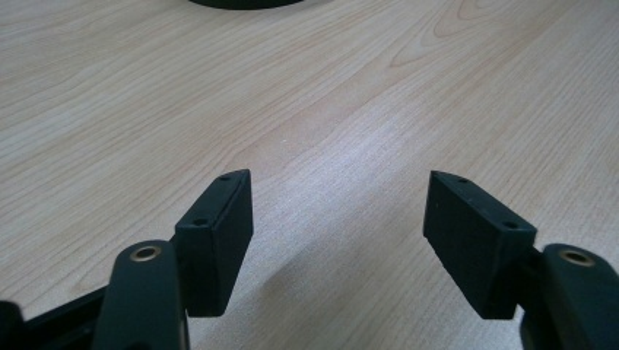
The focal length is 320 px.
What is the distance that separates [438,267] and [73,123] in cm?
18.9

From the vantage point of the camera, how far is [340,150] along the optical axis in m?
0.152

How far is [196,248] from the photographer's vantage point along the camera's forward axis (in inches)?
2.73

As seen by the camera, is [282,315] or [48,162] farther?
[48,162]

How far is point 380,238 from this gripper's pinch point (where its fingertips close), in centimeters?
2.8

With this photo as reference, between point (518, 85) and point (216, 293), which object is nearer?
point (216, 293)

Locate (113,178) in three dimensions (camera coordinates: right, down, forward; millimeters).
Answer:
(-90, 2, 144)

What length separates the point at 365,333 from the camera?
0.106m

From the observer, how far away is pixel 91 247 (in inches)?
4.93

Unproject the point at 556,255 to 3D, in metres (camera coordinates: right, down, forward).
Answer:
(0.049, 0.016, 0.063)

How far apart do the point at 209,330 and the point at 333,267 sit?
4.8cm

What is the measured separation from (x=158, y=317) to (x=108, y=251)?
3.61 inches

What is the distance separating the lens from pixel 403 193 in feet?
0.452

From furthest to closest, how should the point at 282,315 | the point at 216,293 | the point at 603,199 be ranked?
1. the point at 603,199
2. the point at 282,315
3. the point at 216,293

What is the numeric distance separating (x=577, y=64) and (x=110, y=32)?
0.298m

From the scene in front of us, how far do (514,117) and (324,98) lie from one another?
0.326ft

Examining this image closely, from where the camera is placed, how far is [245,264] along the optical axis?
0.395 feet

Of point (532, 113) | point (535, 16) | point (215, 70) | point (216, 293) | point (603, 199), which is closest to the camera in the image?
point (216, 293)

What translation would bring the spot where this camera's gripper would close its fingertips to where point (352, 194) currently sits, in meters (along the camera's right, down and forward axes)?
(0.009, 0.001, 0.024)

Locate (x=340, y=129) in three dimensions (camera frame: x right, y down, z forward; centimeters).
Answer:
(1.6, -2.3, 16.0)

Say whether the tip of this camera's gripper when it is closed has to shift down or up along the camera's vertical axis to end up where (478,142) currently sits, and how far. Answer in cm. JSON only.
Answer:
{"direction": "up", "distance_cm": 2.4}

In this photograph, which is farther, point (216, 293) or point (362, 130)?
point (362, 130)

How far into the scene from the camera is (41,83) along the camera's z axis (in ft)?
0.602

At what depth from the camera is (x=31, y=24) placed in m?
0.221

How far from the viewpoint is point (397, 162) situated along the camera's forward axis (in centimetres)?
14.7

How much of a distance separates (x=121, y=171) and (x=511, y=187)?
6.96 inches

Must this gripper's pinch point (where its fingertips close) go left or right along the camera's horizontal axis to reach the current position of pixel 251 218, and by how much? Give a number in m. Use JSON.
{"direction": "left", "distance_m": 0.030}
